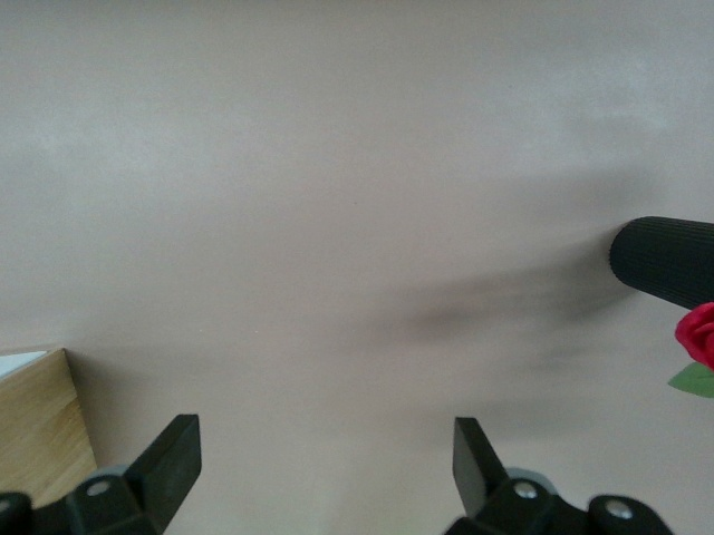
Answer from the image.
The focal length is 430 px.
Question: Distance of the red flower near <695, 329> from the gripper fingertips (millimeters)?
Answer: Approximately 255 mm.

